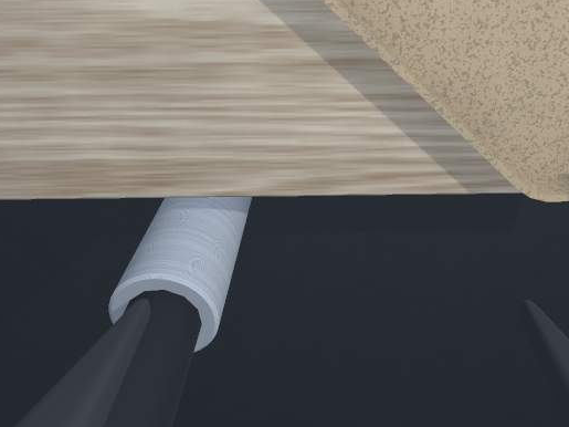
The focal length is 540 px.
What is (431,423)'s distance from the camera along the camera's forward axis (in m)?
1.571

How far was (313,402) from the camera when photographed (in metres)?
1.554

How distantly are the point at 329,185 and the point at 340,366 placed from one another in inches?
45.80

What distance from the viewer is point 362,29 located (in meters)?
0.319

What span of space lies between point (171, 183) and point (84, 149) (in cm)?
6.4

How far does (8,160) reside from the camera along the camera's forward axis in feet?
1.367

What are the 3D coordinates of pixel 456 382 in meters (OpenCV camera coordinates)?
(0.487, 0.475, 1.477)

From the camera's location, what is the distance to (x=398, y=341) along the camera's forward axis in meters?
1.413

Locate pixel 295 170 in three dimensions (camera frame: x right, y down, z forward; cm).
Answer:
(0.9, -3.1, 40.2)

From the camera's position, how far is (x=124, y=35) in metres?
0.363

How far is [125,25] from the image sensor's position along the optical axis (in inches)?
14.16

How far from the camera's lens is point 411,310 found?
1357 mm
